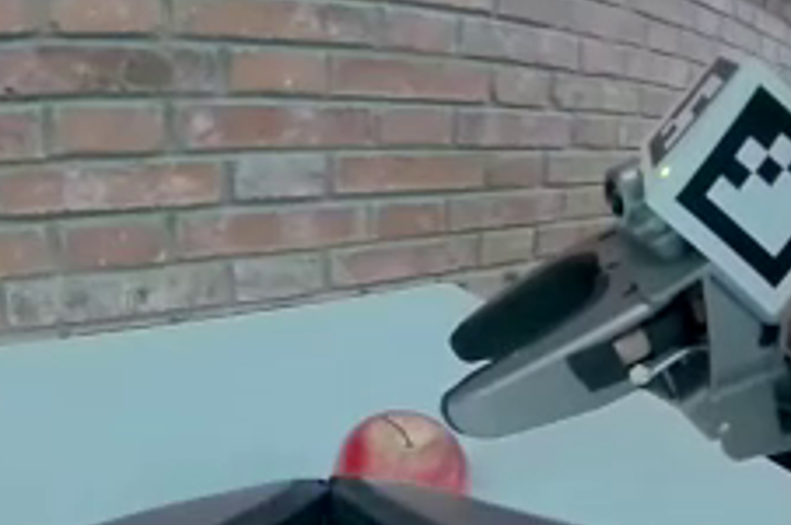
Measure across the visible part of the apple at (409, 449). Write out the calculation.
Physical size ~ 6.9 cm
Edge pixels: (345, 440), (463, 457)
Apparent size = sqrt((463 - 345)**2 + (457 - 440)**2) = 119 px
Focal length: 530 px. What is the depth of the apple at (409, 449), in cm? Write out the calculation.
Distance = focal length * physical size / apparent size = 530 * 6.9 / 119 = 30.7 cm
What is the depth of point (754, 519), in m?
0.302
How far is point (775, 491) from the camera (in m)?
0.324
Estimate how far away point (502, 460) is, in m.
0.382
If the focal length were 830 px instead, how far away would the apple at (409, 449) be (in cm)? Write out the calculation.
Distance = focal length * physical size / apparent size = 830 * 6.9 / 119 = 48.1 cm
